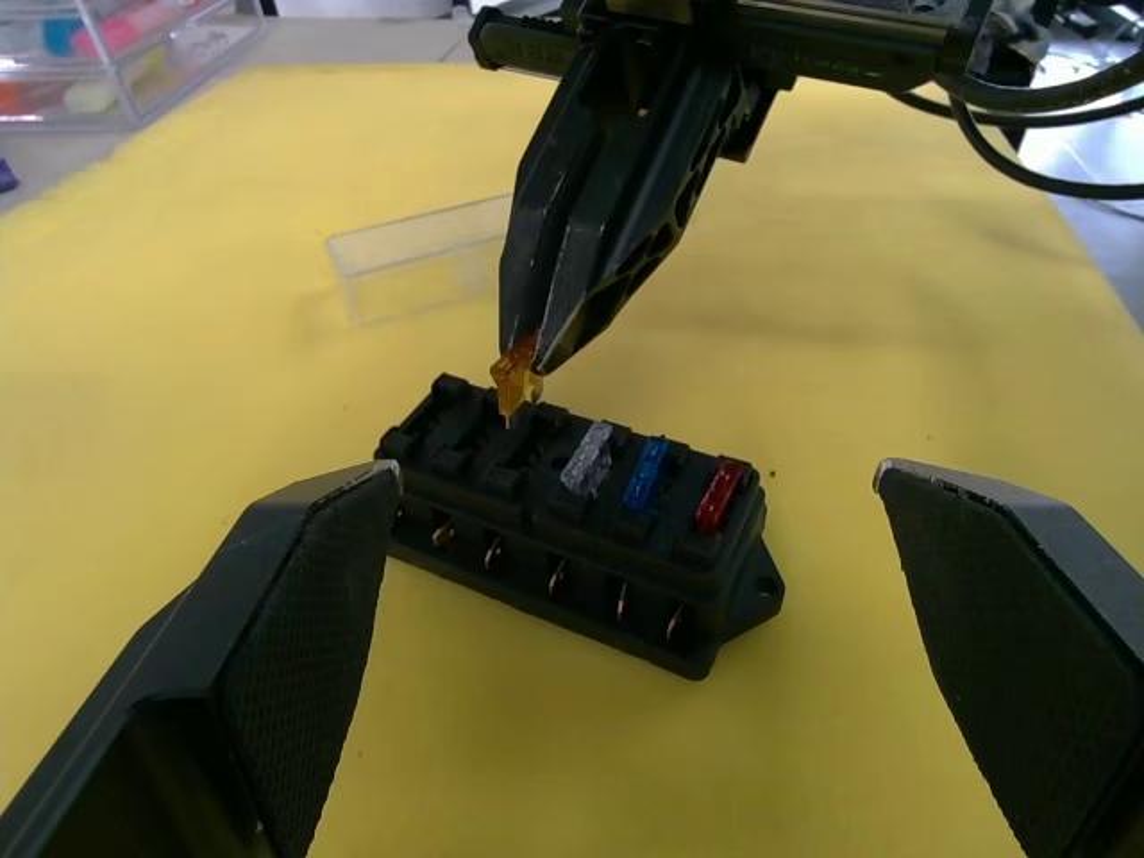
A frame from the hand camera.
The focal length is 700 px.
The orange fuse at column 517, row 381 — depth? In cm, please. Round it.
Roughly 15 centimeters
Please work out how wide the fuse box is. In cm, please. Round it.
Roughly 5 centimeters
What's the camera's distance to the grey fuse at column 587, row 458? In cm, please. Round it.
Roughly 16 centimeters
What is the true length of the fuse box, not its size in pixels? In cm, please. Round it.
Roughly 10 centimeters
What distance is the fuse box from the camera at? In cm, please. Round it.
Roughly 16 centimeters
